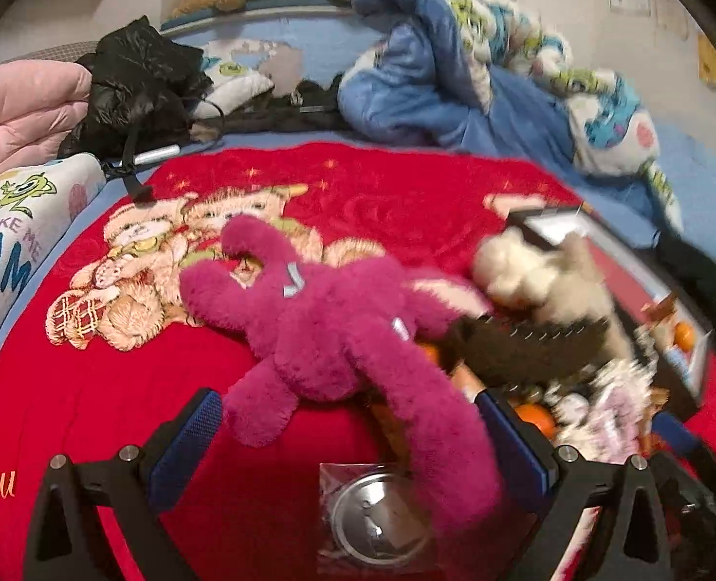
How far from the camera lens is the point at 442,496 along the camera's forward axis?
3.00 inches

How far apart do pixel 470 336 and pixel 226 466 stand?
0.142 meters

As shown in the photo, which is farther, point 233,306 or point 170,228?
point 170,228

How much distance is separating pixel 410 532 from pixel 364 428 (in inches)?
2.52

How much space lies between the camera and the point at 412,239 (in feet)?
1.041

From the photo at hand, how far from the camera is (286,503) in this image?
0.374 feet

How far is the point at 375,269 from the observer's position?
0.499ft

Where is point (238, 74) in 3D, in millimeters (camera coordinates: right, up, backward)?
(-417, 784, -799)

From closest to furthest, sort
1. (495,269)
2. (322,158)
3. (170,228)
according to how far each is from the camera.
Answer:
(495,269) → (170,228) → (322,158)

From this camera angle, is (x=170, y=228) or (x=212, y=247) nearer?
(x=212, y=247)

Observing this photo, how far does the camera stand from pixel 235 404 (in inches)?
5.19

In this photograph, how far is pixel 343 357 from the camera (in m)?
0.121

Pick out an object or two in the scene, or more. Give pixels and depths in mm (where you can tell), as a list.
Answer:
- white printed pillow (1, 242)
- blue rumpled blanket (444, 81): 619 mm
- bagged metal disc (376, 519): 110 mm
- magenta plush toy (327, 329): 125 mm
- red blanket (103, 383): 140 mm

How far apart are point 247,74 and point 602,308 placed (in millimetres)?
1200

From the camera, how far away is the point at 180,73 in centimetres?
64.5

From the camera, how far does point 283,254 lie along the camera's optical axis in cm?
23.0

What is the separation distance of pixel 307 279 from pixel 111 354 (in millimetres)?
160

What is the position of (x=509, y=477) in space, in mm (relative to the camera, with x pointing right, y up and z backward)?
(48, -57, -70)
